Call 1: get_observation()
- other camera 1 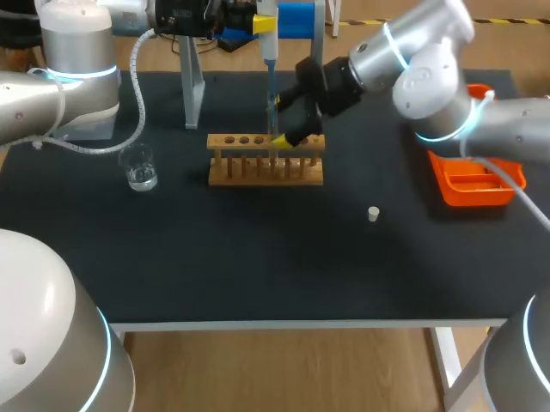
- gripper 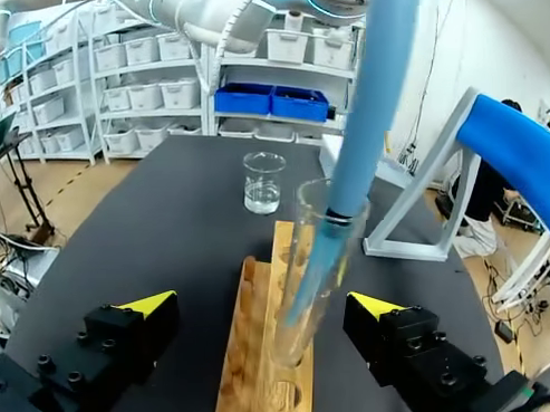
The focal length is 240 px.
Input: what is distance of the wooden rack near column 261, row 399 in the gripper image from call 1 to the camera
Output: roughly 0.109 metres
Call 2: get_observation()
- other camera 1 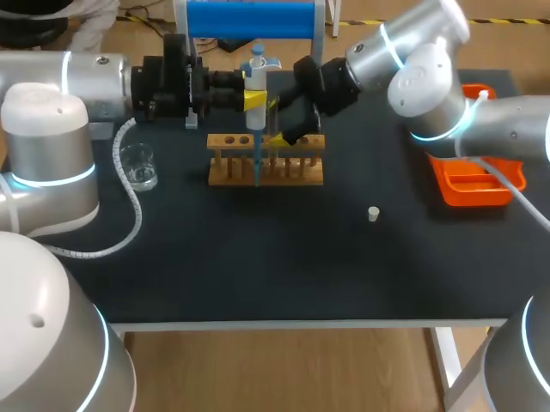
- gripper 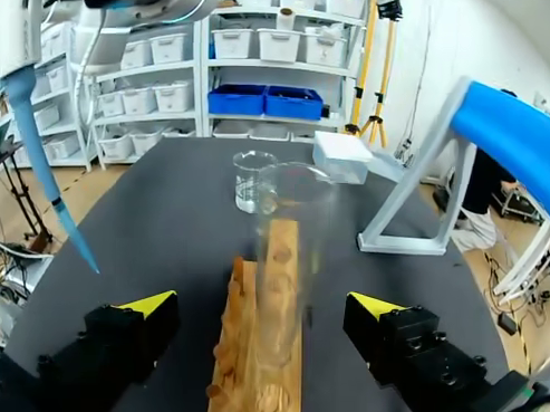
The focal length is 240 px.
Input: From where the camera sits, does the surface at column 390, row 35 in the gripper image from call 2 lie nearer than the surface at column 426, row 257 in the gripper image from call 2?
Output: no
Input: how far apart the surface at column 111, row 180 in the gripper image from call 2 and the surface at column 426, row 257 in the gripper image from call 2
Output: roughly 2.353 metres
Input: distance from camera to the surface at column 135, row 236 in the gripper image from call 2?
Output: roughly 0.309 metres
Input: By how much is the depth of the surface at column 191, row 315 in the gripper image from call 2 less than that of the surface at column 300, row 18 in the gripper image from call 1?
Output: 0.898 metres
